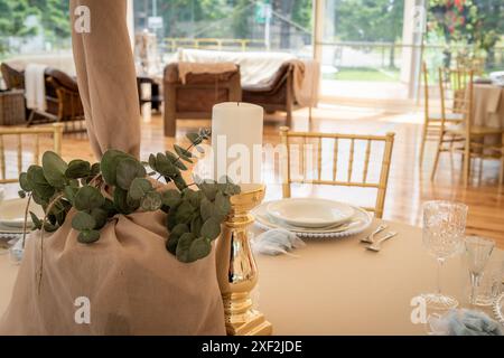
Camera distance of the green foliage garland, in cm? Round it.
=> 157 centimeters
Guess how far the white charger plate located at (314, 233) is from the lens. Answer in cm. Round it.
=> 226 centimeters
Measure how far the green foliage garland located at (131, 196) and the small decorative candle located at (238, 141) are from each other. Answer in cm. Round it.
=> 24 centimeters
